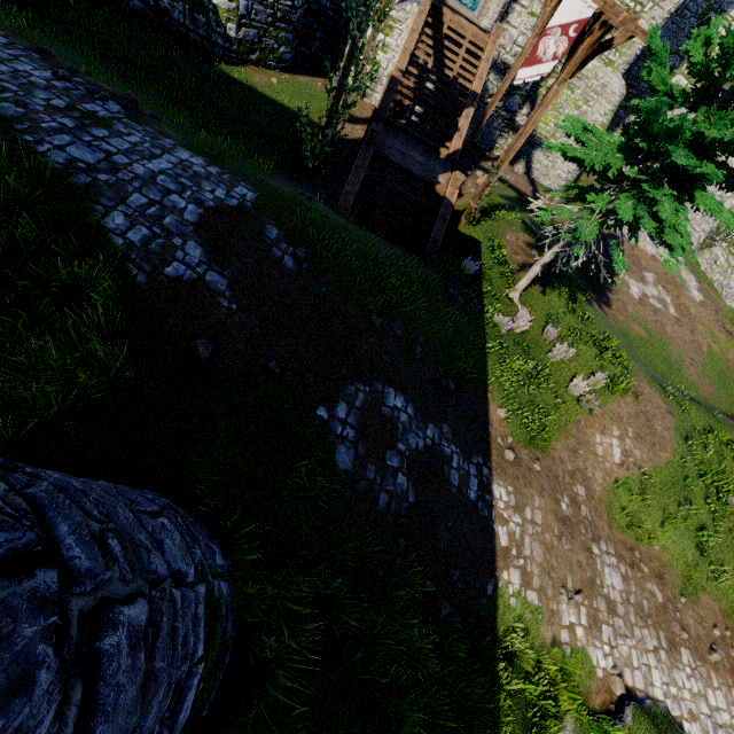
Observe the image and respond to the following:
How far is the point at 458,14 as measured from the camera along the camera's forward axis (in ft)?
51.7

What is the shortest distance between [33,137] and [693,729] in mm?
17061

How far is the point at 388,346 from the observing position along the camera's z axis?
26.0 feet

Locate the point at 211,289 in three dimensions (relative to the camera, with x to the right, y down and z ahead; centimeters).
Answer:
(-250, -125, 591)

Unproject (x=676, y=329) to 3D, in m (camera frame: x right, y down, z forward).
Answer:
(16.70, -2.01, 19.83)

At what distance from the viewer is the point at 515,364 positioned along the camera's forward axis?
37.0ft

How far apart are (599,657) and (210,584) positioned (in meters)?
9.24

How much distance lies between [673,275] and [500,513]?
77.8 feet

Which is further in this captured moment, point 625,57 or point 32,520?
point 625,57

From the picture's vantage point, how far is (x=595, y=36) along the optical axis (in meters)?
9.48

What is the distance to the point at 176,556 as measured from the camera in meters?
2.83

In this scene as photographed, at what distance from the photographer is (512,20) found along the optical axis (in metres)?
16.6

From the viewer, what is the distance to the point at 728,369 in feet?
66.2

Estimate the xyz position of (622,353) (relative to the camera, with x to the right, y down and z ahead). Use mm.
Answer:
(9848, -509, 14164)

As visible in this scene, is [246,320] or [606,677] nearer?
[246,320]

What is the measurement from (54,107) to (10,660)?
8.21 meters

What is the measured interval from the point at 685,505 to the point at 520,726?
29.2 feet

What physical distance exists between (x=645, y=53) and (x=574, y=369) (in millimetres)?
27359

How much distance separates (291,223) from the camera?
304 inches

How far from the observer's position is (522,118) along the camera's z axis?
69.6 feet

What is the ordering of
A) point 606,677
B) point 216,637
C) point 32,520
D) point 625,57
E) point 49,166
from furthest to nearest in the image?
point 625,57
point 606,677
point 49,166
point 216,637
point 32,520

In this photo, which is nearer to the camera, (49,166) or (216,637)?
(216,637)

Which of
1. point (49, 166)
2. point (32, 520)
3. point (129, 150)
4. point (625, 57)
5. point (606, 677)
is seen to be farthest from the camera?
point (625, 57)
